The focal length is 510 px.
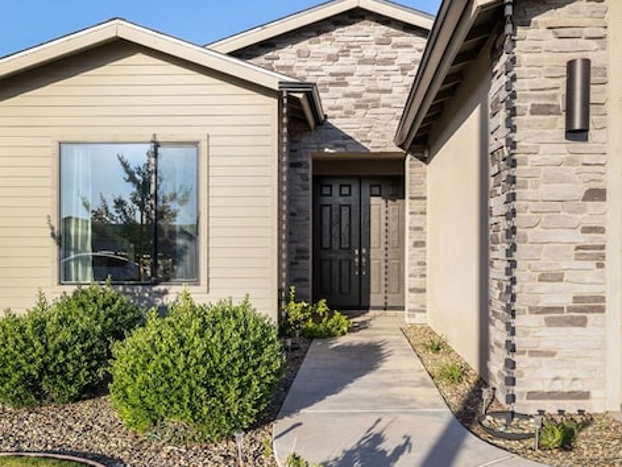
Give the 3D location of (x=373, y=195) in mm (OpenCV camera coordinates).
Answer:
(1165, -692, 9504)

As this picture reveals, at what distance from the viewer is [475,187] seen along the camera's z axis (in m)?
5.11

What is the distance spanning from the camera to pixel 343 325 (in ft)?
24.9

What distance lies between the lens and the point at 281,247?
23.9 ft

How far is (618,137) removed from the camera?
3.84 metres

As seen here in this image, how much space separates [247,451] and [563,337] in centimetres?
248

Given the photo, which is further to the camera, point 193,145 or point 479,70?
point 193,145

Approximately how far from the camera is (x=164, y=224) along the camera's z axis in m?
6.33

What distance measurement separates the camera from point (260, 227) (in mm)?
6282

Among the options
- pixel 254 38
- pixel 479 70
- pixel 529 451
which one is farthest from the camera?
pixel 254 38

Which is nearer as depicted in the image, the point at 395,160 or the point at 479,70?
the point at 479,70

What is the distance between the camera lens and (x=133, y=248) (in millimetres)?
6348

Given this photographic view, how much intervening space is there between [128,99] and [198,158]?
1.11 m

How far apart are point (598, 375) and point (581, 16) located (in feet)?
9.04

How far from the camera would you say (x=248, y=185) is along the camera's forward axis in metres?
6.31

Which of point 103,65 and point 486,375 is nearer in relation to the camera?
point 486,375

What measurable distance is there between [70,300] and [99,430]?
1.77 m

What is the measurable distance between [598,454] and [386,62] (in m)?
6.97

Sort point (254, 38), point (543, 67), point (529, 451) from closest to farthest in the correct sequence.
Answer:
point (529, 451)
point (543, 67)
point (254, 38)

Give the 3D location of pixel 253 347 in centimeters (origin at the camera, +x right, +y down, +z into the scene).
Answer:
(-41, 82, 369)

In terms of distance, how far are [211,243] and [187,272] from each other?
46cm

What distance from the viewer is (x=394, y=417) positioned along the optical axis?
3.85 meters

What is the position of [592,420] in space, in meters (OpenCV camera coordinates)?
(2.09, 1.39, 3.67)
